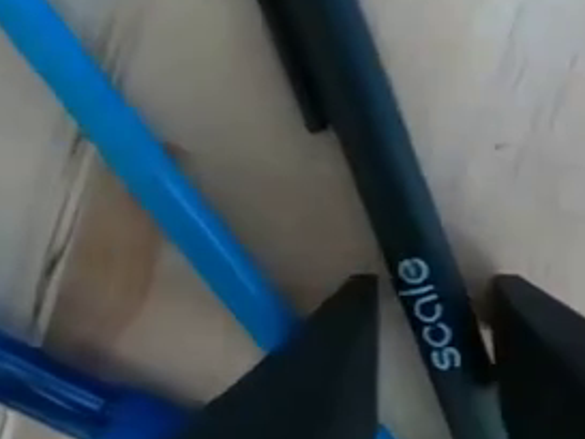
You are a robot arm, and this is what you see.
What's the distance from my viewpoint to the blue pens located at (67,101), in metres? 0.096
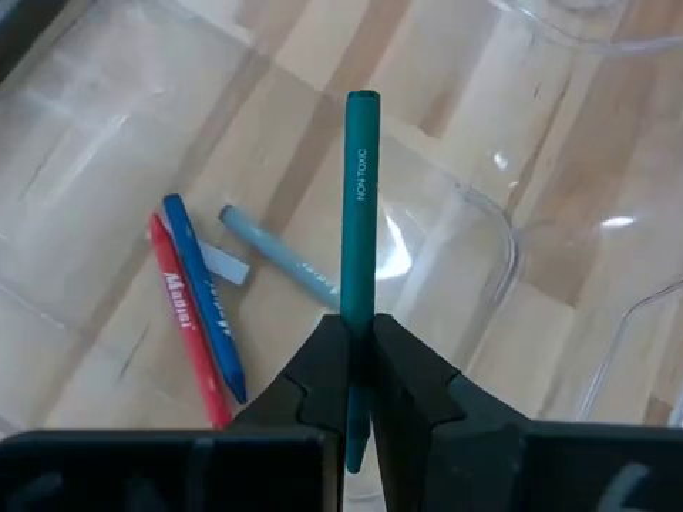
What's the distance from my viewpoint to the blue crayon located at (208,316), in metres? 0.179
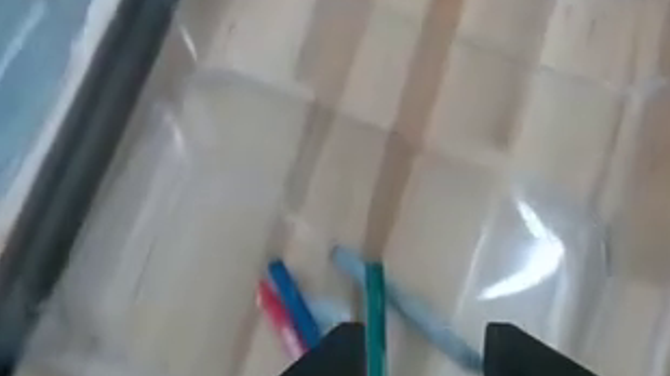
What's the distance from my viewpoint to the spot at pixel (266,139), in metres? 0.341
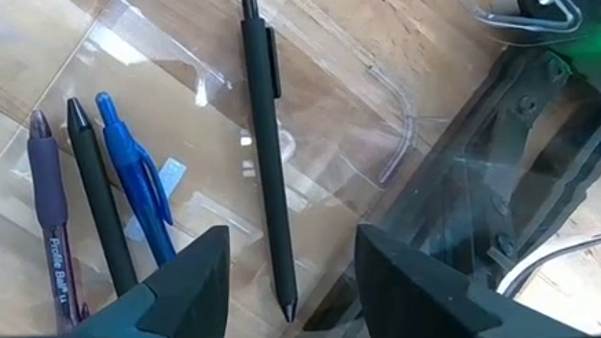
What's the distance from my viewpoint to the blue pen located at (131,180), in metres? 0.178
